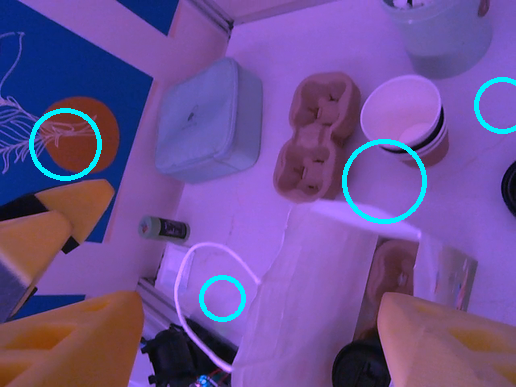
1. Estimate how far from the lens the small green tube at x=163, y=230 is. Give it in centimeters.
69 centimetres
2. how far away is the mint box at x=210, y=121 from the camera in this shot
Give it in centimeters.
65 centimetres
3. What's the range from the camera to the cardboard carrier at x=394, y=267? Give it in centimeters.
43 centimetres
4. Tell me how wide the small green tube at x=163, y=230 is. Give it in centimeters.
5 centimetres
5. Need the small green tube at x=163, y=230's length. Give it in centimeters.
12 centimetres
